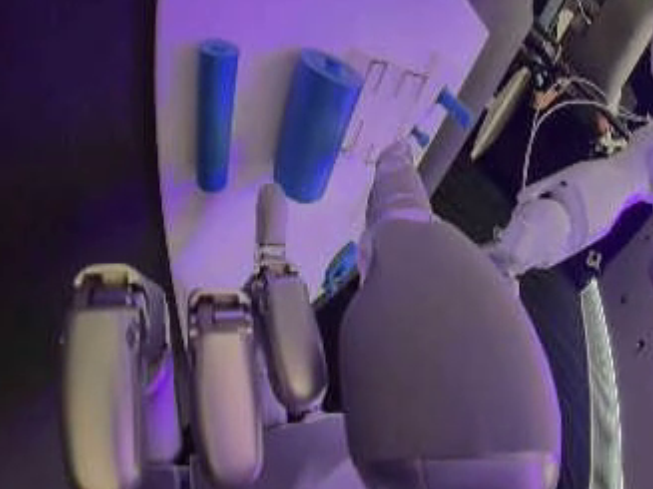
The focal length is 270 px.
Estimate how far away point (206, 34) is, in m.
0.077
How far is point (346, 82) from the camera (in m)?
0.105
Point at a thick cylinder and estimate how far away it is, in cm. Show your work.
Position in the image: (316, 124)
Edge pixels: (282, 118), (343, 138)
Size in the image = √((343 − 282)² + (138 − 118)²) = 64 px
Actual size ≈ 3.0 cm
Depth = focal length × actual size / size in the image = 270 × 3.0 / 64 = 12.7 cm
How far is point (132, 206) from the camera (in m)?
0.099
